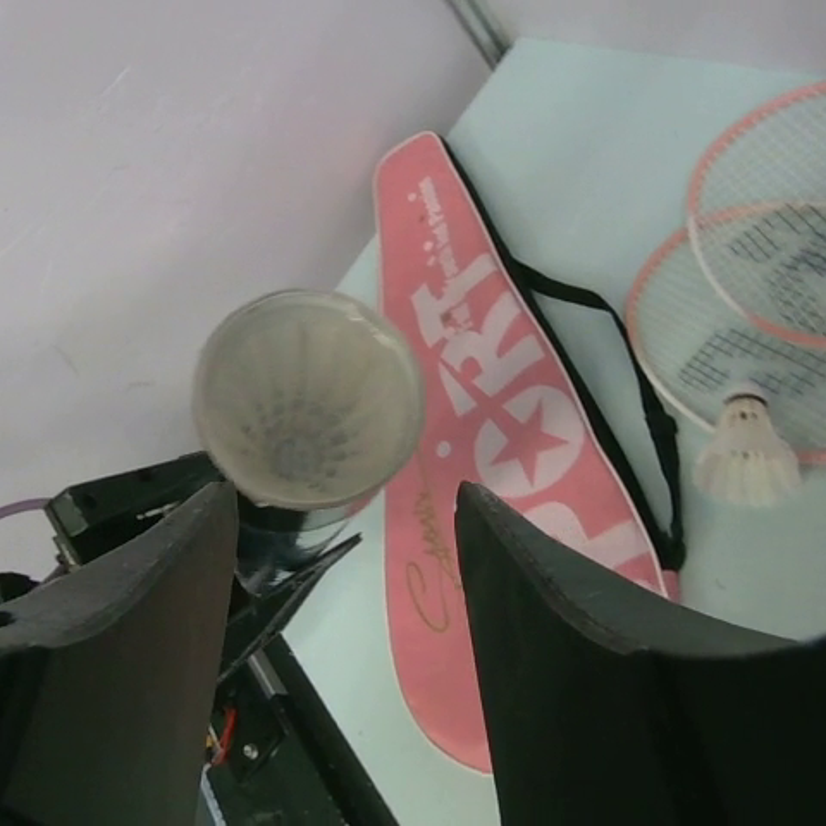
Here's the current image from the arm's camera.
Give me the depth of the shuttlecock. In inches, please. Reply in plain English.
The shuttlecock sits 17.5in from the camera.
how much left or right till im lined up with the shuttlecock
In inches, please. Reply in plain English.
Seen from the wrist camera, the shuttlecock is offset from the fingertips by 10.4in to the right.
